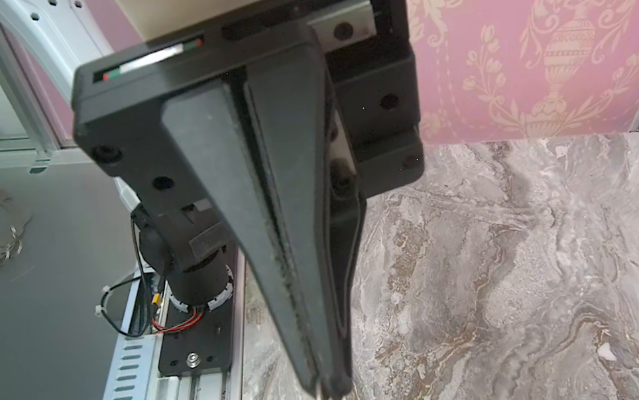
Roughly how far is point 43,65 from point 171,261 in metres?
0.181

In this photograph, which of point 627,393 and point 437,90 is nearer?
point 627,393

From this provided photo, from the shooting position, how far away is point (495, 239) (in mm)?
566

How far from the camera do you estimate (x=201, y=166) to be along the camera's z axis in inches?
4.77

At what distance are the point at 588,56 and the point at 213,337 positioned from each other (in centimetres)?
70.8

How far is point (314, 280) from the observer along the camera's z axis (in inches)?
4.23

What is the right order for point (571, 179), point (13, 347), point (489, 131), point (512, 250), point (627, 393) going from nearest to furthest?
point (627, 393), point (13, 347), point (512, 250), point (571, 179), point (489, 131)

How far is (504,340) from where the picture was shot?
1.497ft

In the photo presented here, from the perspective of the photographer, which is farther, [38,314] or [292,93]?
[38,314]

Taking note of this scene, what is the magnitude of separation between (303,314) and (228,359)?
0.378m

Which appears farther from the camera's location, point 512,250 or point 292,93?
point 512,250

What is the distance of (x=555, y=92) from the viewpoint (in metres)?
0.761

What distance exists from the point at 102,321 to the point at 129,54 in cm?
43.4

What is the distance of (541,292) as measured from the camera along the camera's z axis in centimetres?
50.0

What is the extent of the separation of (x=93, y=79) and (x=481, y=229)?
527 mm

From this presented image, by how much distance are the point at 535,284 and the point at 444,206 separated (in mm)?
161

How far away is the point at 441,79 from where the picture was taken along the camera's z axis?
737 mm

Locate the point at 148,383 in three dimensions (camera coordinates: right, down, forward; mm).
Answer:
(-166, 172, 446)

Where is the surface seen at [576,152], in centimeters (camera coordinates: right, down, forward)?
(42.1, -7.1, 70.0)

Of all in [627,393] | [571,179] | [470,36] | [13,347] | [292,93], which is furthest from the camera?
[470,36]

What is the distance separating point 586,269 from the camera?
1.710 ft

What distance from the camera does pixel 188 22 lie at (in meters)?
0.144

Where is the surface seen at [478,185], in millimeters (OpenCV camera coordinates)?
(238, -18, 648)
